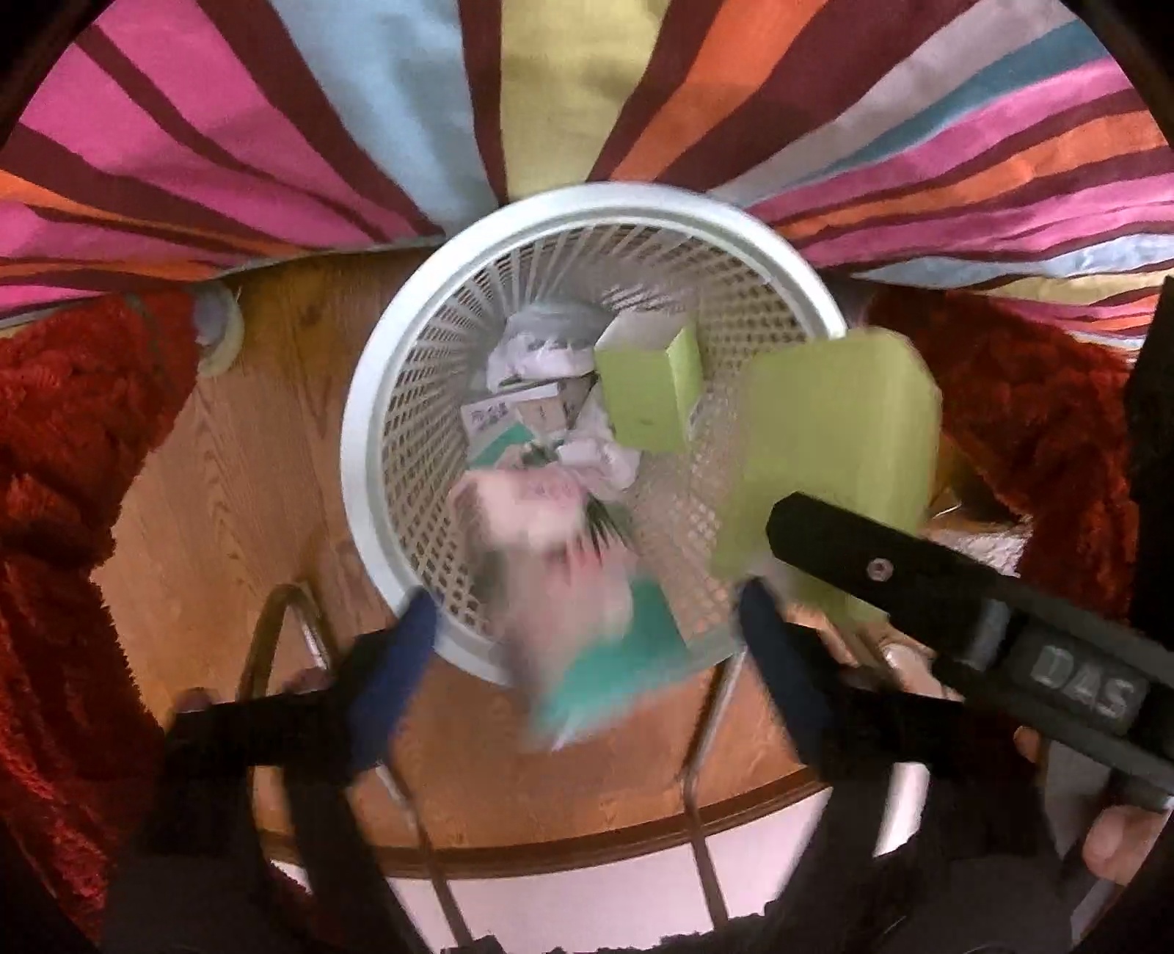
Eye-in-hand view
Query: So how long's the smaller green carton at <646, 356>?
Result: About 100 mm.
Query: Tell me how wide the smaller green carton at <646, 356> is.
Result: About 70 mm.
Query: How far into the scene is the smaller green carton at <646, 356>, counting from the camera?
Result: About 271 mm.
